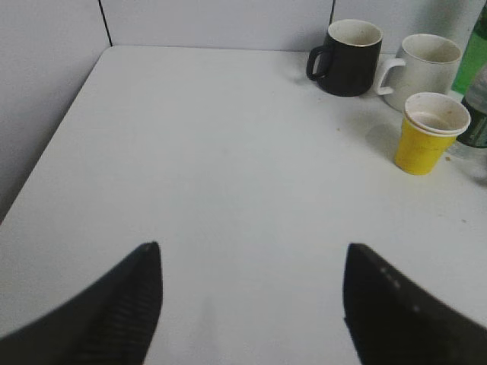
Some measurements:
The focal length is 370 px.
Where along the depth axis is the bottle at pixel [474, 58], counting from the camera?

55.8 centimetres.

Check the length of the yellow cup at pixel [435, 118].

9.8 centimetres.

